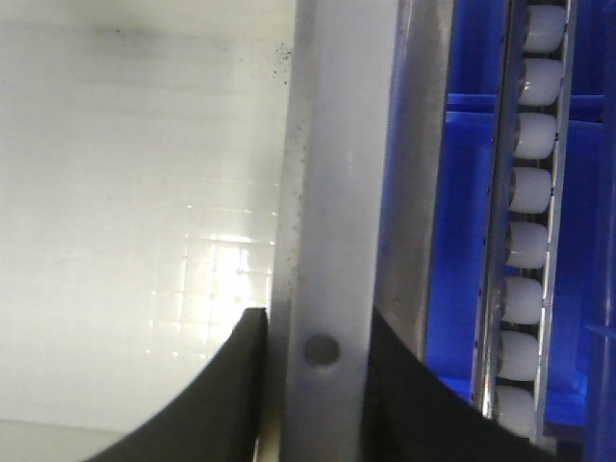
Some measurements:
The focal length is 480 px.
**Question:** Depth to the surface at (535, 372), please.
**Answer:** It's roughly 0.302 m from the lens.

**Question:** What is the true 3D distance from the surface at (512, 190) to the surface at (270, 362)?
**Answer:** My estimate is 0.259 m.

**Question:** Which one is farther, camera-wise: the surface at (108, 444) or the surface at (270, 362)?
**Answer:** The surface at (108, 444), by depth.

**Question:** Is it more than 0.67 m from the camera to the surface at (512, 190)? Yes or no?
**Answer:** no

